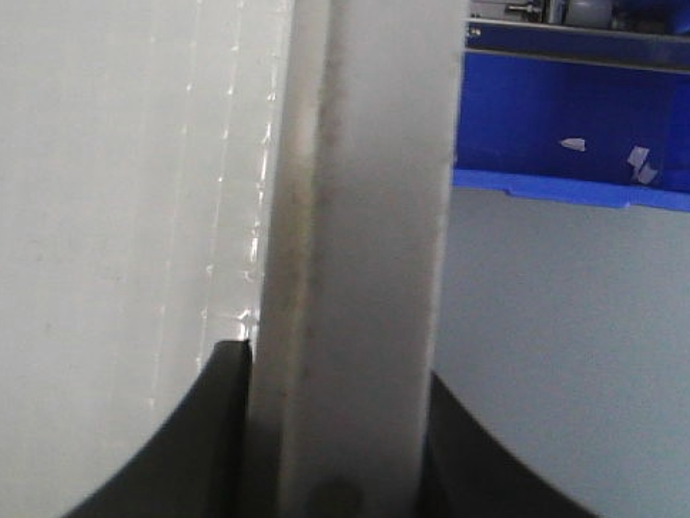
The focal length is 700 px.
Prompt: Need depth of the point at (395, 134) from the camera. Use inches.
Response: Approximately 3.0 in

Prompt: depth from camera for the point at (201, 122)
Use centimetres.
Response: Approximately 28.8 cm

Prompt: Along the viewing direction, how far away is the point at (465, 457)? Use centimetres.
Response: Approximately 8.3 cm

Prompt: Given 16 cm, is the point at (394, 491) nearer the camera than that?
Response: Yes

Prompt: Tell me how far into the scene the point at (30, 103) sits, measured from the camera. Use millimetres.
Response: Approximately 284 mm

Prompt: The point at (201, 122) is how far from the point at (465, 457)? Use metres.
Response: Approximately 0.231 m

